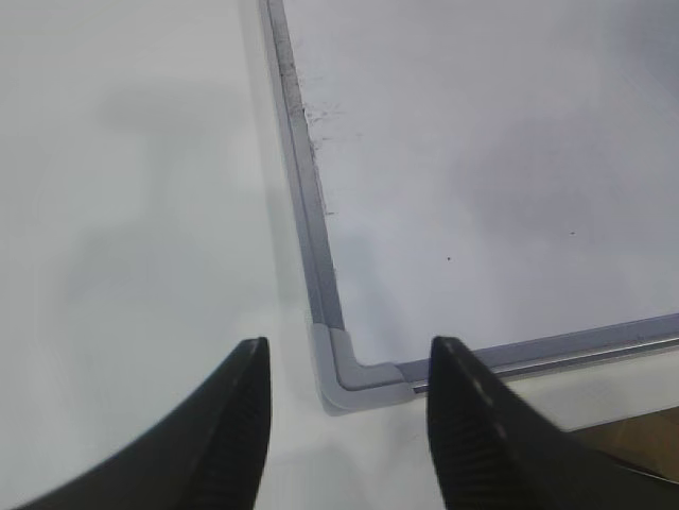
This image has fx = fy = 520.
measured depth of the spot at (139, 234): 13 inches
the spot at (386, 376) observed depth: 11 inches
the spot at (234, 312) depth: 12 inches
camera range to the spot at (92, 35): 15 inches
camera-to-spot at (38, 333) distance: 12 inches
